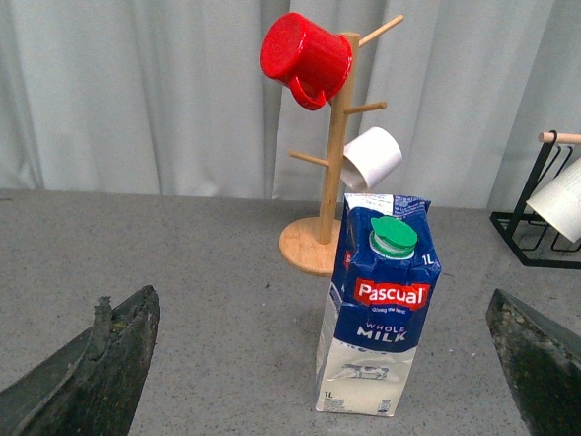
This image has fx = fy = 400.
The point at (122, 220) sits 62 cm from the camera.
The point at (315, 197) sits 70 cm from the camera.
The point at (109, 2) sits 54 cm from the camera.
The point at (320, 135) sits 63 cm from the camera.
